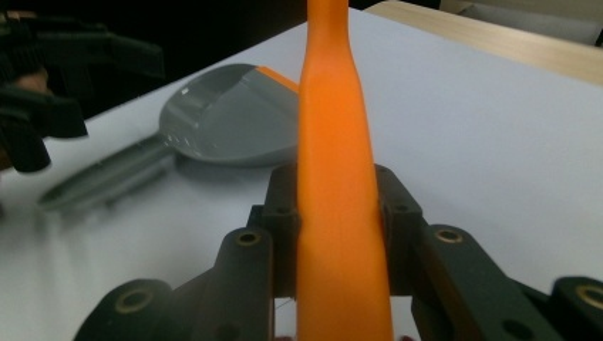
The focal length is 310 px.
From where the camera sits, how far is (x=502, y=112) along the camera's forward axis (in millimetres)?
263

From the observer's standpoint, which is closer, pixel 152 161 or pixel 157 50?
pixel 157 50

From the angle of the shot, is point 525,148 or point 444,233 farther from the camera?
point 525,148

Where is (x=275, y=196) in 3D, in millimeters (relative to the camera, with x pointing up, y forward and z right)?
(-8, 87, -7)

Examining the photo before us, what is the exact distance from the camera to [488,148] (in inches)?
9.41

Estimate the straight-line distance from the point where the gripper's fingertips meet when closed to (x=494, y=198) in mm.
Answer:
157

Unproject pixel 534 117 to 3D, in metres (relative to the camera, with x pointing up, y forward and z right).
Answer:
(0.043, 0.253, 0.192)

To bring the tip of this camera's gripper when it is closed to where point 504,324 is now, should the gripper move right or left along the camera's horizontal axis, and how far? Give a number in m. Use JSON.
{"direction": "right", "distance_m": 0.021}

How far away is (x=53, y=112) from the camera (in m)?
0.15

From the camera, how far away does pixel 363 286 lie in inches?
2.84

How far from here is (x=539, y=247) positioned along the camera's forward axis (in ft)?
0.60

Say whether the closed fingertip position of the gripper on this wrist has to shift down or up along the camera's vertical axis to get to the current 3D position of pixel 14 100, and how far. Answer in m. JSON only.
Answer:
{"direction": "up", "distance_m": 0.041}

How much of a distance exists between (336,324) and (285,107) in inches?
10.57

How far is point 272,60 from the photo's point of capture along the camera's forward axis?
1.327ft

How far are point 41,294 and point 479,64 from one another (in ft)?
1.41

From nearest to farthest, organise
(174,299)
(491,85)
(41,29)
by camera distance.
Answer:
1. (174,299)
2. (41,29)
3. (491,85)

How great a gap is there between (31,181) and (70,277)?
15.4 cm

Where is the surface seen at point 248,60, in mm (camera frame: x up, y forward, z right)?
(148, 417, -71)

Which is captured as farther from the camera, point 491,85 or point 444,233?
point 491,85

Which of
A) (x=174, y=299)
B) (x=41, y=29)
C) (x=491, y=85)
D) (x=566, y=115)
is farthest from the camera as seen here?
(x=491, y=85)

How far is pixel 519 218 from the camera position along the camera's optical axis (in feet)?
0.64

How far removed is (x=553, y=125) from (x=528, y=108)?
0.03 metres

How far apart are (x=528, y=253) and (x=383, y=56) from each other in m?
0.26

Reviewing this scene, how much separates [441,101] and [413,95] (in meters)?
0.03

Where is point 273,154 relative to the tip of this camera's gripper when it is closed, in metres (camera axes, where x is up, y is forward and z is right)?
(0.019, 0.137, -0.031)

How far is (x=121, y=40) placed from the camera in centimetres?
22.9

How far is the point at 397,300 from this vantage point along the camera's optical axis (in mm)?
177
